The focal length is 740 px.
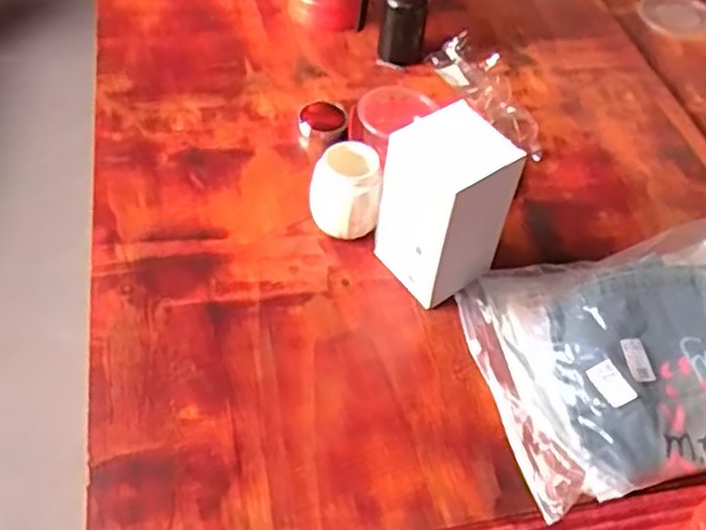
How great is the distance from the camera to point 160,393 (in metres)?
0.807

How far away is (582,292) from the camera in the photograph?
2.810ft

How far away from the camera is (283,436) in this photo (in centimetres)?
77.7

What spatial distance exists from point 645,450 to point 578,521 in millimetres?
101

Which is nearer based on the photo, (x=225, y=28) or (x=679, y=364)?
(x=679, y=364)

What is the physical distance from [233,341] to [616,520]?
44.7cm

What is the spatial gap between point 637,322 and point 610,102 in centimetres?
49.7

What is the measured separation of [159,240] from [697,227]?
68.3 cm

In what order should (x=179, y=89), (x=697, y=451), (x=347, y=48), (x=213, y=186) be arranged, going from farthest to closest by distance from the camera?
(x=347, y=48) → (x=179, y=89) → (x=213, y=186) → (x=697, y=451)

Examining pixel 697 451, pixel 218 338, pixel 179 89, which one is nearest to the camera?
pixel 697 451

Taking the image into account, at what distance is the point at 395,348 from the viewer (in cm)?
85.8

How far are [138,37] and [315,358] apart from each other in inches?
27.15

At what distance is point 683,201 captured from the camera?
104.9 cm

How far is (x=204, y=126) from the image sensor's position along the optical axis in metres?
1.067

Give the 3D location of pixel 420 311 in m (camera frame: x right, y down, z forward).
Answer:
(0.081, 0.055, 0.893)

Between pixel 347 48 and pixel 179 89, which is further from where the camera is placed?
pixel 347 48

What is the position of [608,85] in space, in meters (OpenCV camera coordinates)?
(0.427, -0.301, 1.240)

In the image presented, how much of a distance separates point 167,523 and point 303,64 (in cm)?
73.4

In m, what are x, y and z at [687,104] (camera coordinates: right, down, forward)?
(0.562, -0.271, 1.245)

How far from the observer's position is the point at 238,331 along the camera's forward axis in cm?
85.7

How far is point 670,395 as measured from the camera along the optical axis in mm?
797

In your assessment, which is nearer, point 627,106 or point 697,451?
point 697,451

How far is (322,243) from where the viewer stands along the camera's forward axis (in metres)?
0.953
